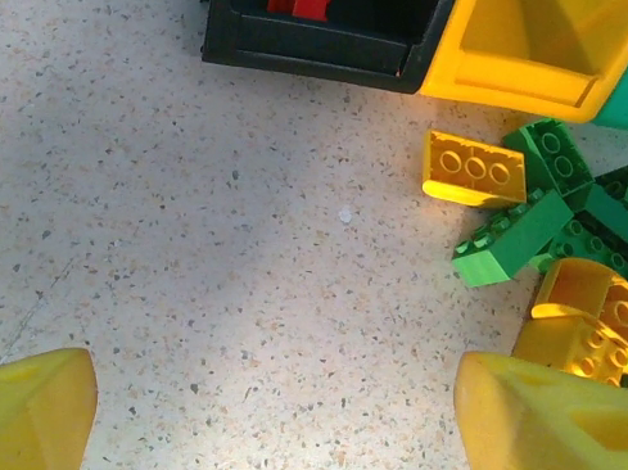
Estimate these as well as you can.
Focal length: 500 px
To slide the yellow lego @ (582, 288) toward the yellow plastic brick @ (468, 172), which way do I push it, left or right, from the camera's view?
left

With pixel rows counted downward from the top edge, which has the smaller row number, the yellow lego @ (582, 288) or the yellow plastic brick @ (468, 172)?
the yellow plastic brick

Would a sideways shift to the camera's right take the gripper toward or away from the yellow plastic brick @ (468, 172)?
toward

